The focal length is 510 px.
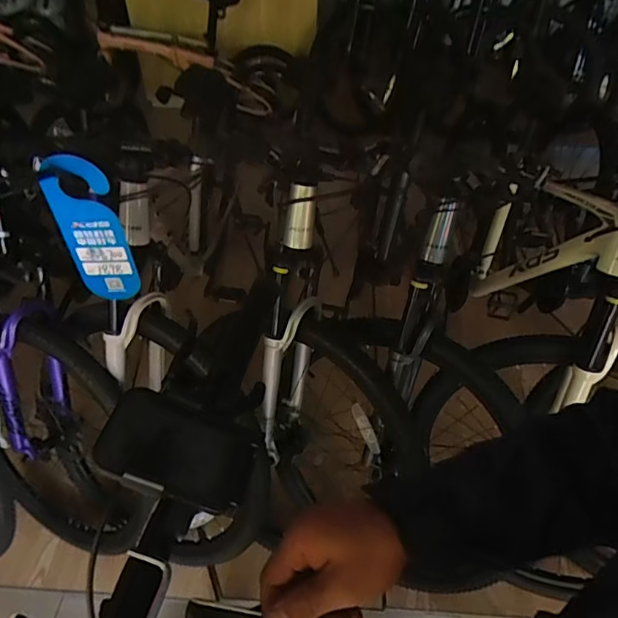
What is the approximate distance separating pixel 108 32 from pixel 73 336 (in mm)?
1751

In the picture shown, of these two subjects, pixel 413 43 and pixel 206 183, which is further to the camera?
pixel 413 43

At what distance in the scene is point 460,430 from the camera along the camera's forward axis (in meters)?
1.171

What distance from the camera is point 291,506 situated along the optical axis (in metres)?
1.327

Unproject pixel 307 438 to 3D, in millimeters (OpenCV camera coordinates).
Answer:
(-3, 311, 1220)

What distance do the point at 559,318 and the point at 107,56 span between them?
7.454 ft

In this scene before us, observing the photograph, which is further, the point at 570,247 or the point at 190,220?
the point at 190,220

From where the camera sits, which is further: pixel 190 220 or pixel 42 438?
pixel 190 220

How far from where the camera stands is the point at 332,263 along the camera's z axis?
196.1cm

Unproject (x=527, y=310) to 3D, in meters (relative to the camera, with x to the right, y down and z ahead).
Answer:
(0.715, 0.006, 1.656)

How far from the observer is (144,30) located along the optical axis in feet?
8.104

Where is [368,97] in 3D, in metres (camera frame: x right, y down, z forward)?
(0.315, -1.118, 2.672)

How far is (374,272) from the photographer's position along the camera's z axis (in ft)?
5.165

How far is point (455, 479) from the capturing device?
398 mm

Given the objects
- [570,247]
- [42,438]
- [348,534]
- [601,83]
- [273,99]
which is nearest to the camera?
[348,534]

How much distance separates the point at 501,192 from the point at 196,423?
55.8 cm

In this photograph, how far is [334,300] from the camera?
2.102 metres

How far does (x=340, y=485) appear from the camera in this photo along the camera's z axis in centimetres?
118.6

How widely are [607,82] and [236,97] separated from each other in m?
1.686

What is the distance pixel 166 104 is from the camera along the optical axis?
238.5 cm

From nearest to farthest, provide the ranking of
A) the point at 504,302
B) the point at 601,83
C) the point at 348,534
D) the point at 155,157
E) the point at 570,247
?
1. the point at 348,534
2. the point at 155,157
3. the point at 570,247
4. the point at 504,302
5. the point at 601,83

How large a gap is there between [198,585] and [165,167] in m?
0.987

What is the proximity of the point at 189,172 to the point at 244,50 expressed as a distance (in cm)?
195.5
